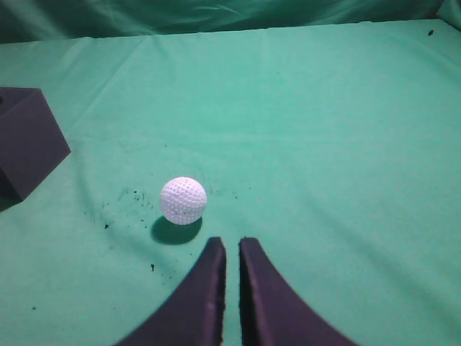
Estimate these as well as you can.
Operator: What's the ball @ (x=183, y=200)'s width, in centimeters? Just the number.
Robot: 3.7
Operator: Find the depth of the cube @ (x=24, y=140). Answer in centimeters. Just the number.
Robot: 34.0
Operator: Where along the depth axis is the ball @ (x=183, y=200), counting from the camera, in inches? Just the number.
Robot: 10.8
